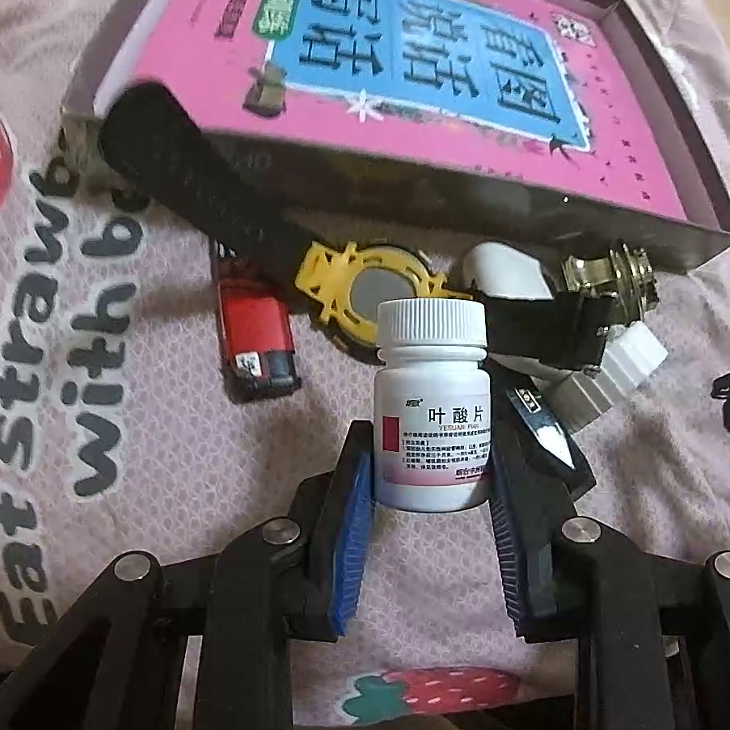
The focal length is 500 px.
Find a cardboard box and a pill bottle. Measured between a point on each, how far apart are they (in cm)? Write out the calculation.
Cardboard box: at (702, 204), depth ~ 25.0 cm
Pill bottle: at (431, 408), depth ~ 10.1 cm
Difference in the image plane ~ 17.1 cm
Depth difference = 25.0 - 10.1 = 14.9 cm
Total distance = sqrt(difference in the image plane**2 + depth difference**2) = sqrt(17.1**2 + 14.9**2) = 22.7 cm
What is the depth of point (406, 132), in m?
0.21
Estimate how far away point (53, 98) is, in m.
0.15
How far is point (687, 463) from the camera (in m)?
0.21
